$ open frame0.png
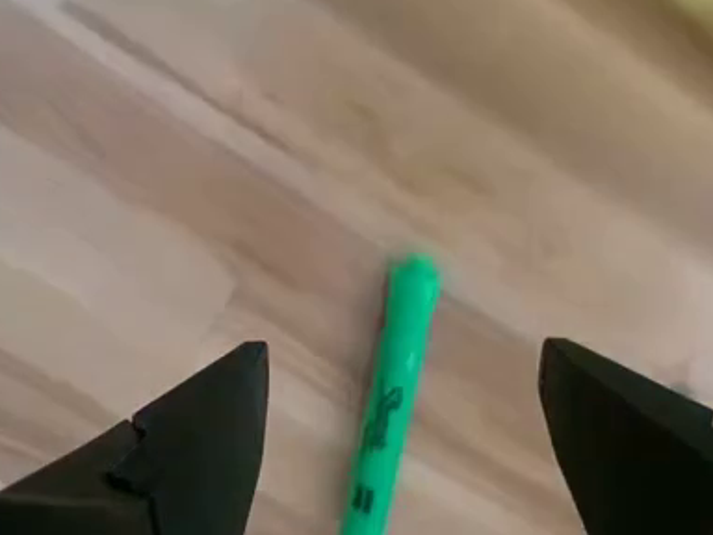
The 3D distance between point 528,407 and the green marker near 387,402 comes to 2.3 inches.
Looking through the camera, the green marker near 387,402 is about 9.0 inches away.
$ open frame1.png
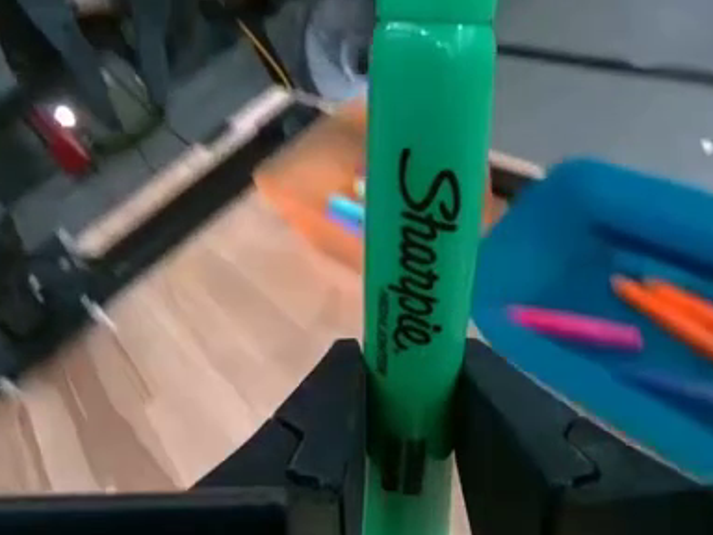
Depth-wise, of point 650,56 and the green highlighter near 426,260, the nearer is the green highlighter near 426,260.
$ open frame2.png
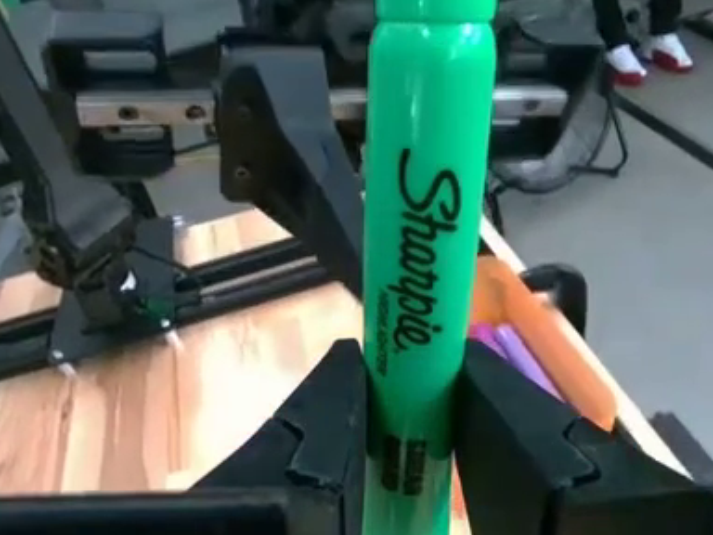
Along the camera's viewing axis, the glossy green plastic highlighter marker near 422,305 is 3.3 inches out.
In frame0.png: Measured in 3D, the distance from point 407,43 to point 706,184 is 4.6 inches.
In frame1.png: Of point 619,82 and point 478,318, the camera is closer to point 478,318.
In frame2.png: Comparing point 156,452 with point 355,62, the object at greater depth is point 156,452.
